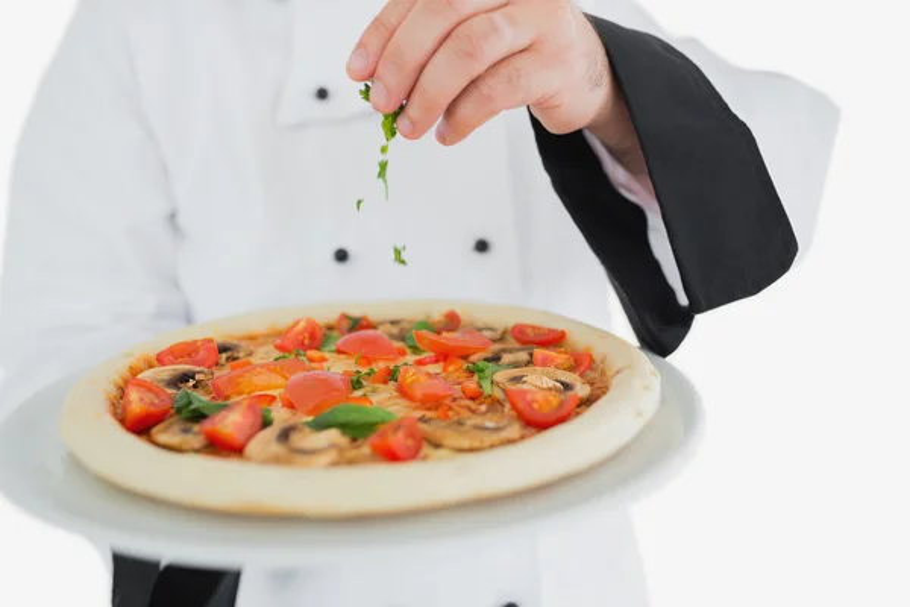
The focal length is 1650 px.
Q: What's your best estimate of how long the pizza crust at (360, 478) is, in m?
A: It comes to about 0.277m.
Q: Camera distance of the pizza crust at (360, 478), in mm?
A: Maybe 754mm.
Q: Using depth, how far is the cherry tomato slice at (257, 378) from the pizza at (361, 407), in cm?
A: About 10.2cm apart.
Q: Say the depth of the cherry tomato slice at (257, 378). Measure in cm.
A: Roughly 88.4cm from the viewpoint.
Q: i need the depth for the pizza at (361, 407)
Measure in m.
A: Looks like 0.802m.
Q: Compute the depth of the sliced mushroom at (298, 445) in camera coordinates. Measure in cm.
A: It's about 79.2cm away.
